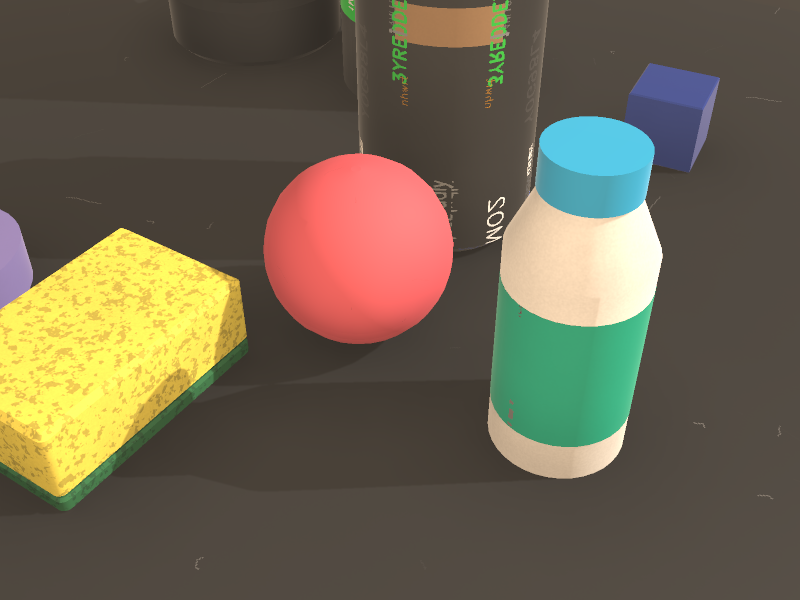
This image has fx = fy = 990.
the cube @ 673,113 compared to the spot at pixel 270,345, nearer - the spot at pixel 270,345
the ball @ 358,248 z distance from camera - 31.5 cm
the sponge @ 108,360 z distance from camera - 30.4 cm
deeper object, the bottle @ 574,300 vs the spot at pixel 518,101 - the spot at pixel 518,101
